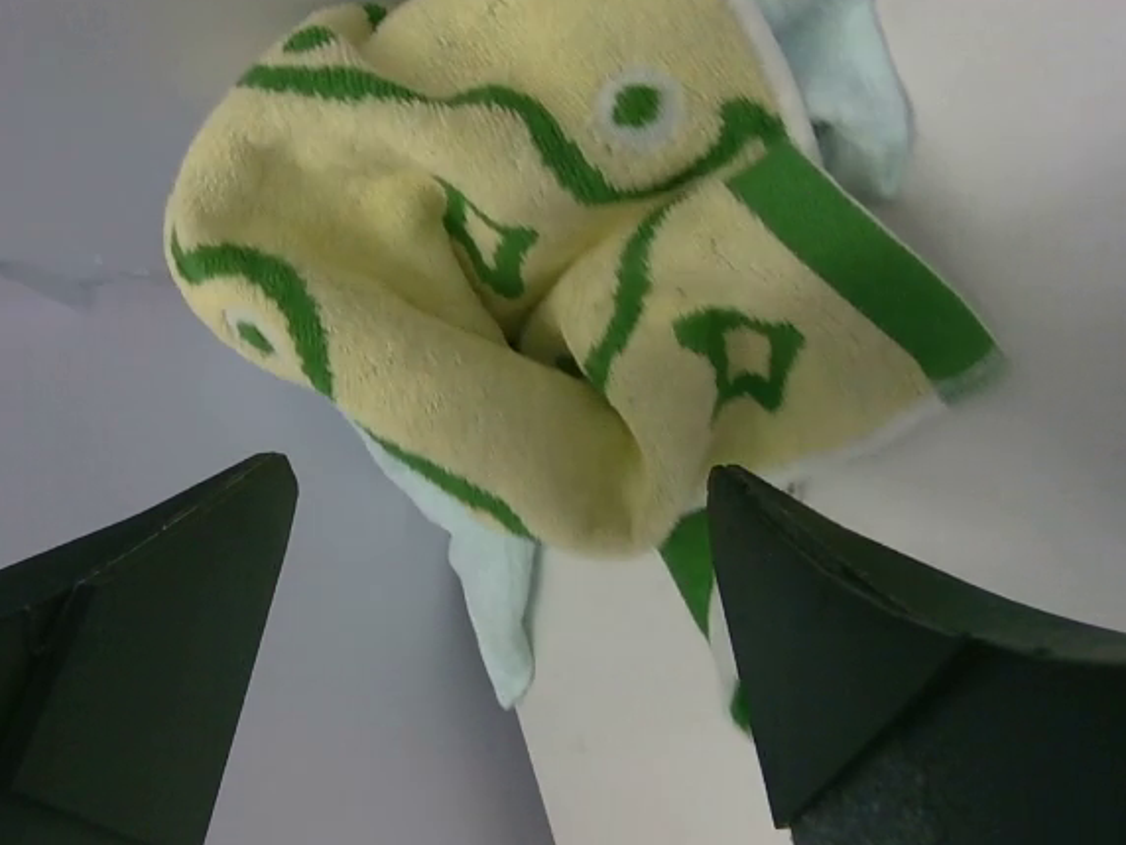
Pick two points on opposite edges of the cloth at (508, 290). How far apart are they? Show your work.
True size ≈ 11.9 cm
Edge pixels: (340, 406), (797, 93)
Size in pixels = √((797 - 340)² + (406 - 93)²) = 554 px
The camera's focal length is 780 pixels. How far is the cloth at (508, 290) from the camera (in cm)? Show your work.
Depth = focal length · true size / size in pixels = 780 · 11.9 / 554 = 16.8 cm
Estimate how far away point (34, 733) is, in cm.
7.3
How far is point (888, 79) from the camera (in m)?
0.14
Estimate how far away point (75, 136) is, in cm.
21.5
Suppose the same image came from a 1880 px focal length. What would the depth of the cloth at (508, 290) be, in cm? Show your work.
Depth = focal length · true size / size in pixels = 1880 · 11.9 / 554 = 40.4 cm
